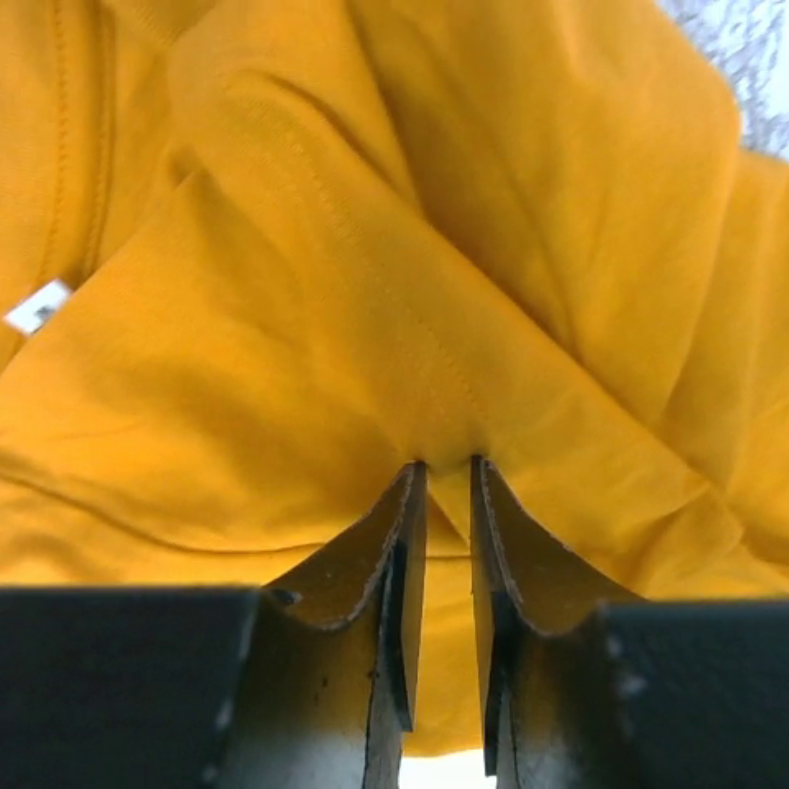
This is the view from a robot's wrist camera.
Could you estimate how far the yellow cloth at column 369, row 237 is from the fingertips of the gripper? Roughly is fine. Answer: It's 6 cm.
